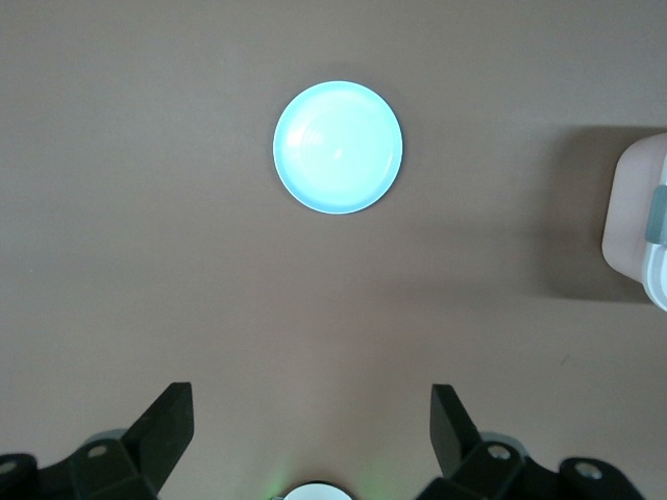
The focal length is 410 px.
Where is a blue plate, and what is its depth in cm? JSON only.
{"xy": [337, 141], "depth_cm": 58.5}
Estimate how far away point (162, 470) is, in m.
0.127
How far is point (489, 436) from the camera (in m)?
0.678
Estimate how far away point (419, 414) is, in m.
0.676
